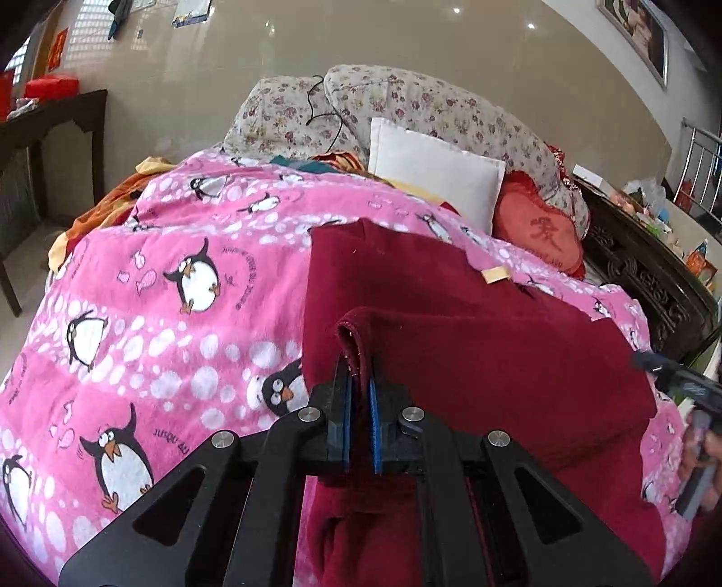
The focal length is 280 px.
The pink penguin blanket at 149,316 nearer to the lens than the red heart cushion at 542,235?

yes

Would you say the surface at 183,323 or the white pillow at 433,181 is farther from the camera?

white pillow at 433,181

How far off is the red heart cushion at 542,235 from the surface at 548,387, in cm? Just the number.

70.9

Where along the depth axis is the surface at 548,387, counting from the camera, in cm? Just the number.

16.2

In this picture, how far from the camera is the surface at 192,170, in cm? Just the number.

31.6

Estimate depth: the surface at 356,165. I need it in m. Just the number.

0.618

